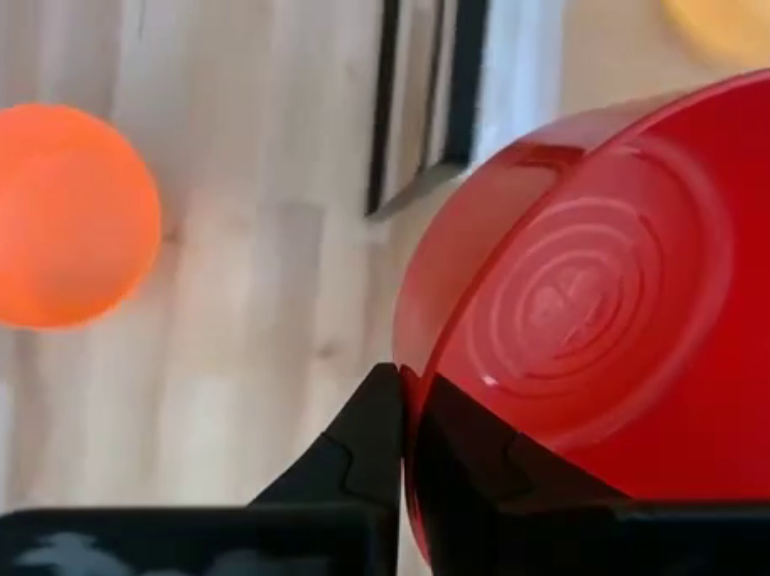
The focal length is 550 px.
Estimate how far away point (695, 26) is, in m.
0.22
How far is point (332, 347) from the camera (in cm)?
35.0
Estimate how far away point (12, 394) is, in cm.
32.5
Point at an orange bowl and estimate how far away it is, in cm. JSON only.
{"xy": [39, 192], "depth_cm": 32.1}
